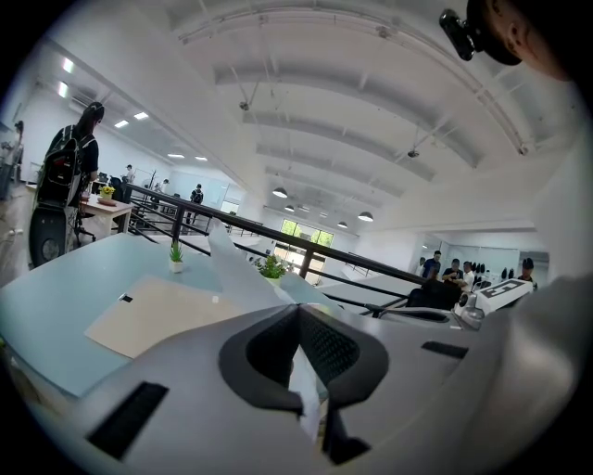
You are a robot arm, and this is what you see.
(1) What's the depth to the spot at (x=386, y=176)?
A. 4.1 m
B. 9.2 m
C. 2.7 m
D. 6.1 m
Solution: A.
(2) How far is the spot at (x=386, y=176) away from the spot at (x=394, y=135)?
A. 1.8 m
B. 0.8 m
C. 0.6 m
D. 1.2 m
Solution: A.
(3) Distance of the spot at (x=394, y=135) from the lens?
A. 5.3 m
B. 2.5 m
C. 1.1 m
D. 11.3 m
Solution: B.
(4) What is the Euclidean distance between the spot at (x=295, y=189) and the spot at (x=334, y=198)?
A. 1.1 m
B. 3.2 m
C. 1.9 m
D. 0.7 m
Solution: C.
(5) How far is the spot at (x=334, y=198) from where the picture was taken?
A. 6.2 m
B. 21.6 m
C. 40.2 m
D. 11.6 m
Solution: A.
(6) Does the spot at (x=401, y=194) appear closer to the camera than the spot at (x=268, y=139) in this picture?
A. Yes
B. No
Solution: B.
(7) From the spot at (x=380, y=133), how far is the spot at (x=401, y=194)?
A. 1.5 m
B. 6.7 m
C. 14.3 m
D. 3.1 m
Solution: D.
(8) How far into the scene is the spot at (x=295, y=189), counting from the camera?
A. 6.3 m
B. 3.0 m
Solution: A.
